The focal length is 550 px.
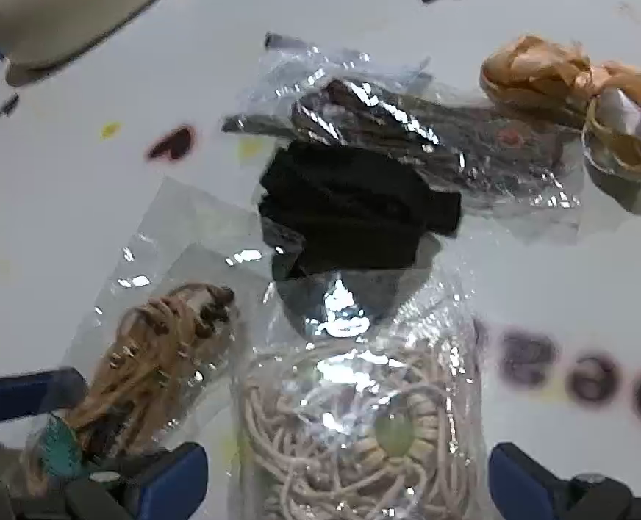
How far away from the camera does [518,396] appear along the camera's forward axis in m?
0.180

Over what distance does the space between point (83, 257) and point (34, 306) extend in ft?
0.125

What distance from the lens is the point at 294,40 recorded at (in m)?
0.310

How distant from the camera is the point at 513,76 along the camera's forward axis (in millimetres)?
228

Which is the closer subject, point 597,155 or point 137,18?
point 597,155

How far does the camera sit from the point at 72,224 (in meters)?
0.292

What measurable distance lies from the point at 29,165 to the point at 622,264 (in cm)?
36.1

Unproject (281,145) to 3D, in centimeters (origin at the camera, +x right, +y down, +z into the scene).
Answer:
(-2.0, -5.9, 27.8)

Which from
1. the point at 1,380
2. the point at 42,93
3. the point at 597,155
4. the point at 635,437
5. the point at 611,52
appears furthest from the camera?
the point at 42,93

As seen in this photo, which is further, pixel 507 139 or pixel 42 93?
pixel 42 93

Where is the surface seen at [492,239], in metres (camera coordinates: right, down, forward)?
(0.070, -0.009, 0.218)

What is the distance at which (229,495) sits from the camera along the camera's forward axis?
7.31 inches

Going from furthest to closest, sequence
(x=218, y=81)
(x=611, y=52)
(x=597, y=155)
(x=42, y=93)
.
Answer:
(x=42, y=93), (x=218, y=81), (x=611, y=52), (x=597, y=155)

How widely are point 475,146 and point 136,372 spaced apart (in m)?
0.167

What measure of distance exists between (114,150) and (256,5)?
15.4 centimetres

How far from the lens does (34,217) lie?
0.307 m

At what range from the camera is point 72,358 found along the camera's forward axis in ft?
0.769

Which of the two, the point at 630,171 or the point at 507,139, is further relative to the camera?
the point at 507,139

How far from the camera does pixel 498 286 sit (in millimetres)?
206

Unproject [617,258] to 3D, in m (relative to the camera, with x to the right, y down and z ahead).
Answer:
(0.120, -0.003, 0.199)

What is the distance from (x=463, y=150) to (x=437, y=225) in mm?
34

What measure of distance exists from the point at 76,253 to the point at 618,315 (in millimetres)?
264

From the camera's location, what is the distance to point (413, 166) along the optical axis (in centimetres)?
21.5
